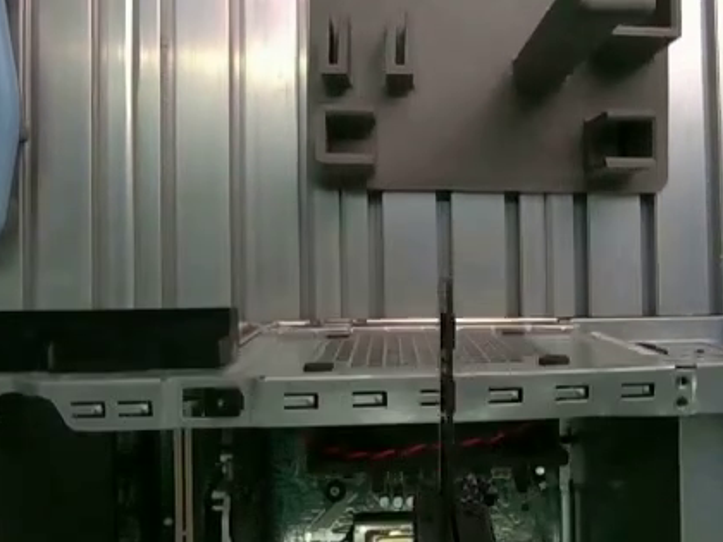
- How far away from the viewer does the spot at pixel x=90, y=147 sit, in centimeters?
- 39.7 centimeters.
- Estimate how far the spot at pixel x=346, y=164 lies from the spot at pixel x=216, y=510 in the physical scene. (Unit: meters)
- 0.176 meters.
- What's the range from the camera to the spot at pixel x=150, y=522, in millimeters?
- 381 millimeters.
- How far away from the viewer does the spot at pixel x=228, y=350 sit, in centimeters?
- 25.2 centimeters.
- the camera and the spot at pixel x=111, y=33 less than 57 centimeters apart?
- Yes.
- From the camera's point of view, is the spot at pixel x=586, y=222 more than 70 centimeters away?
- No.
